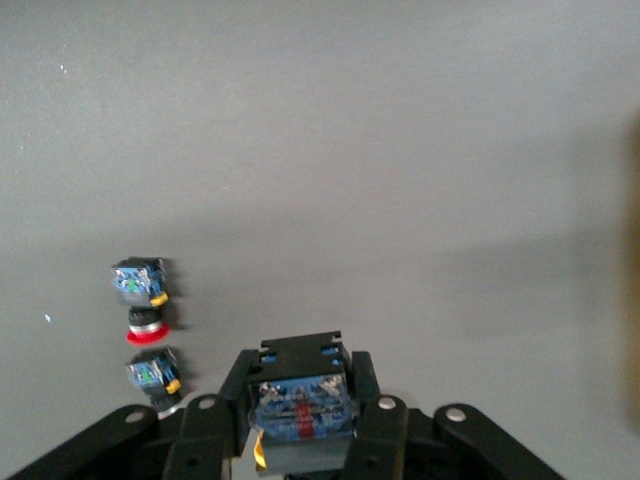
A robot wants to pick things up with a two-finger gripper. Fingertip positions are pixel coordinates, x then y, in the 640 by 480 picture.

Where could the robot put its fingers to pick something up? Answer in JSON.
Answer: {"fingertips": [[115, 256], [179, 297]]}

